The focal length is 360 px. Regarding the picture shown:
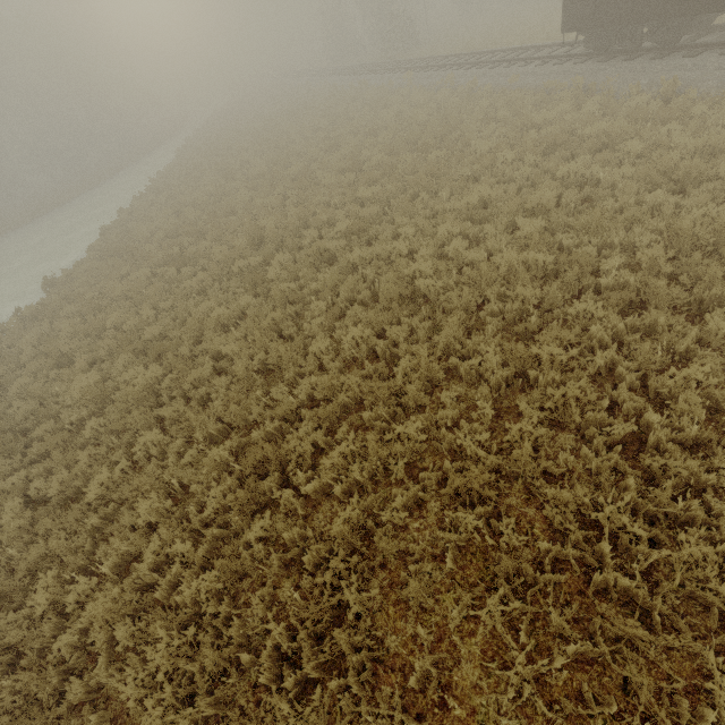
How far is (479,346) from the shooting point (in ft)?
21.7

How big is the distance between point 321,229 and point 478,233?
540 centimetres

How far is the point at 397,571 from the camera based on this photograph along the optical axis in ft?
15.1

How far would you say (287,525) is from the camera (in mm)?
5504

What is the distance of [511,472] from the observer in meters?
4.91

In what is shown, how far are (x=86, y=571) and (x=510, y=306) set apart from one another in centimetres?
867

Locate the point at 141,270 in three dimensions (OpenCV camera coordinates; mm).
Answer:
(-8305, -3462, 13594)

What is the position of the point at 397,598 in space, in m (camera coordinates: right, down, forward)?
(0.42, 2.87, 4.41)

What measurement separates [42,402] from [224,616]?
871 centimetres

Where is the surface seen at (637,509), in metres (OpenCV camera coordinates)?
(3.23, 1.73, 4.27)

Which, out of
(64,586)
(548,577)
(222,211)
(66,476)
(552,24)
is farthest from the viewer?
(552,24)

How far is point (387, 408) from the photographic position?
6.33m

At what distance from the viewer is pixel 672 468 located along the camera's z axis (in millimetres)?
4094

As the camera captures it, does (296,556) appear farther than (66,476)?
No

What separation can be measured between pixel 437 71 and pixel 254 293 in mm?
19500

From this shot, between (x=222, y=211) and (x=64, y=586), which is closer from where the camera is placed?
(x=64, y=586)

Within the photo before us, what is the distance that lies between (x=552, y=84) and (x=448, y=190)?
24.9 ft

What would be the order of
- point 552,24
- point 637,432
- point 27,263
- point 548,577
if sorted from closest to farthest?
point 548,577 → point 637,432 → point 552,24 → point 27,263

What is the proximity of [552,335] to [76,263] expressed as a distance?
71.5 feet

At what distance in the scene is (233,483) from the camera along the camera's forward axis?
19.5 ft

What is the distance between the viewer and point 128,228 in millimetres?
20125

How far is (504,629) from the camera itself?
12.8ft

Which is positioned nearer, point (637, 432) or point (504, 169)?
point (637, 432)
